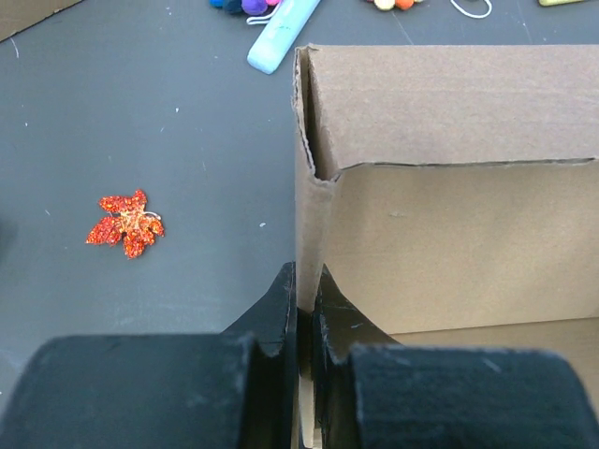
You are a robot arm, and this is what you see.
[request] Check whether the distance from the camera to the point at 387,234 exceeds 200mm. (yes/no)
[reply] no
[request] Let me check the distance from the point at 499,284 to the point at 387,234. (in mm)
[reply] ~75mm
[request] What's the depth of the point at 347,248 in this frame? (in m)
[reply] ~0.172m
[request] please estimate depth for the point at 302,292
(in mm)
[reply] ~96mm
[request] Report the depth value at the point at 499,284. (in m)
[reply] ~0.193m
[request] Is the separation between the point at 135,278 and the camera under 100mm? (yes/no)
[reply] no
